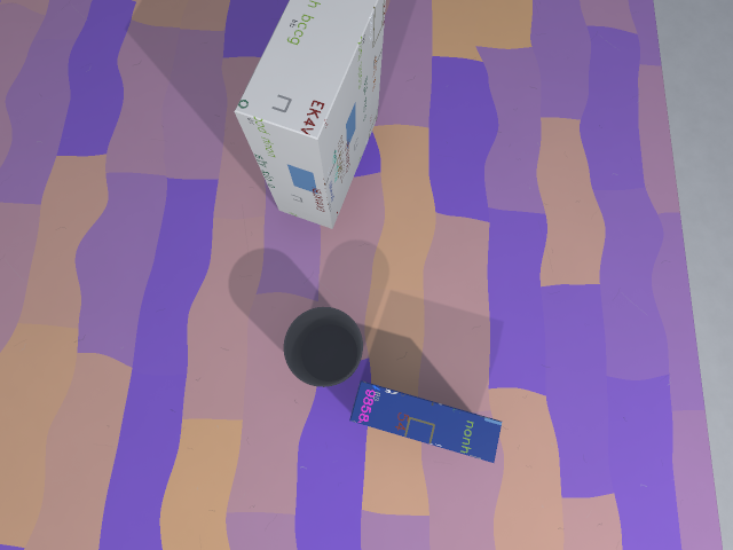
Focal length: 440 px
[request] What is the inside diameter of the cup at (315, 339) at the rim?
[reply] 54 millimeters
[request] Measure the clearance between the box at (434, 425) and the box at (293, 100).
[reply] 139 millimeters
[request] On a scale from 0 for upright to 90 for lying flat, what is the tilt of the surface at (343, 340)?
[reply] 90 degrees
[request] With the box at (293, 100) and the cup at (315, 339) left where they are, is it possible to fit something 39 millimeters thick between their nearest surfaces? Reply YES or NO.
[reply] YES
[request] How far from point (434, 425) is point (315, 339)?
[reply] 132 millimeters
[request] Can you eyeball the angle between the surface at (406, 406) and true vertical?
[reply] 90 degrees
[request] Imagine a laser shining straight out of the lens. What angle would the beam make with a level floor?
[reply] 76 degrees
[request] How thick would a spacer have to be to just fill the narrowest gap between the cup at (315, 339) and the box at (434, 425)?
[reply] 7 millimeters
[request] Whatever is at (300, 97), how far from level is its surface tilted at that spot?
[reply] 0 degrees
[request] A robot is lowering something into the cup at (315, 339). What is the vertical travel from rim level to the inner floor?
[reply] 67 millimeters
